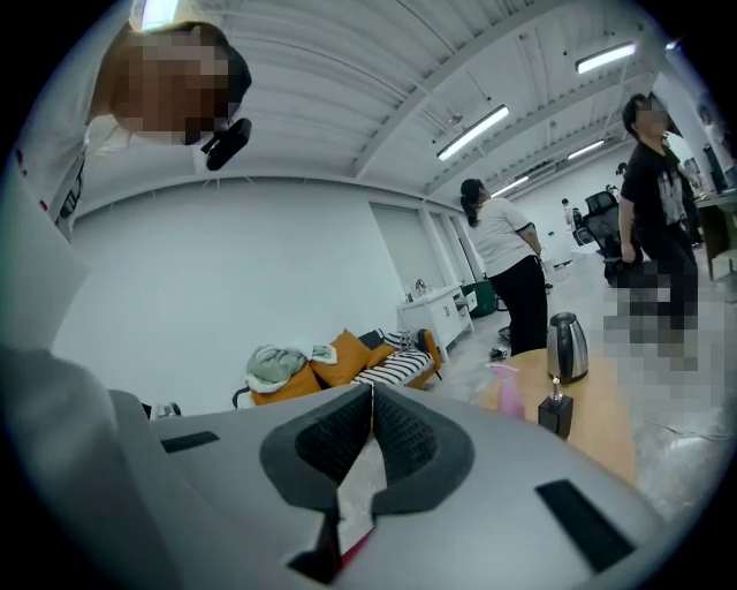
1. Give me the range from the camera to the point at (503, 371). Measure in meters. Tell me briefly.
Approximately 0.40 metres.
2. Next, the distance between the point at (378, 169) and the point at (476, 338). Measure in meters. Tell me briefly.
Estimated: 3.02 metres.
3. Need the closer of the point at (275, 204) and the point at (476, 338) to the camera. Answer in a sentence.
The point at (275, 204) is closest.
4. How far off is the point at (409, 236) from whoever took this picture? Measure in meters. Tell me briefly.
Approximately 3.29 metres.
5. Between the point at (251, 356) and the point at (428, 251), what's the distance? Measure in meters. Tell me briefly.
roughly 3.57 metres
6. Distance from camera to the point at (428, 251): does it exceed 8.1 metres?
No.
7. the depth at the point at (378, 169)? Measure in meters. Tell me briefly.
2.47 metres or so.
